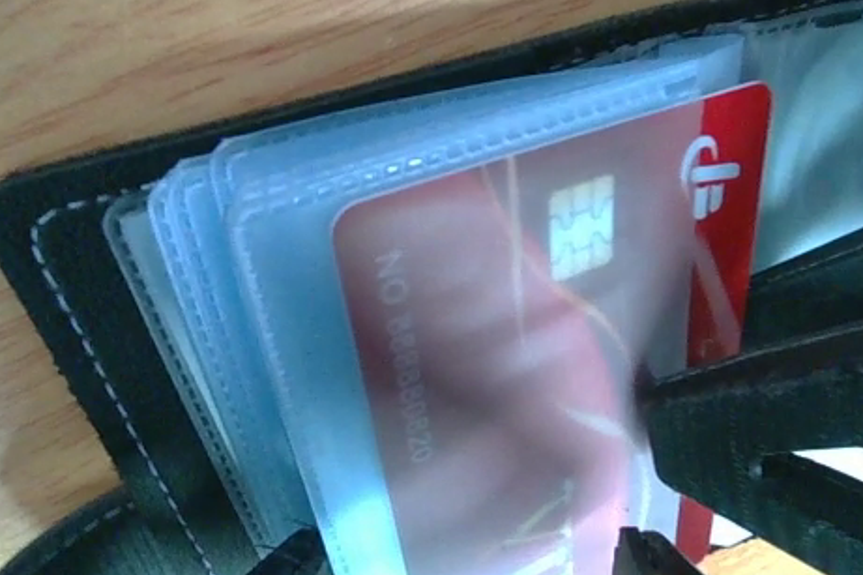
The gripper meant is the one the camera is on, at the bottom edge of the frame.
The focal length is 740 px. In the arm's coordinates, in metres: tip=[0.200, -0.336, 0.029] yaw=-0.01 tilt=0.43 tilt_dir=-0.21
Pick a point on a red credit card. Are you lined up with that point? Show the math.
Red credit card: pixel (513, 285)
Going straight down, the gripper lands at: (477, 567)
Gap right in the picture: about 0.004 m
Gap up in the picture: about 0.041 m
Picture right, in the arm's axes = (cos(yaw), sin(yaw)) = (cos(-0.01), sin(-0.01)) = (1.000, -0.010)
Picture up, in the arm's axes = (-sin(yaw), cos(yaw)) = (0.010, 1.000)
Move = gap right * picture right + gap up * picture up = 0.004 * (1.000, -0.010) + 0.041 * (0.010, 1.000) = (0.004, 0.041) m
Target = tip + move = (0.200, -0.336) + (0.004, 0.041) = (0.204, -0.295) m
Distance to move = sqrt(0.004^2 + 0.041^2) = 0.041 m
Lined up (within 0.02 m)? 0.041 >= 0.02, so no
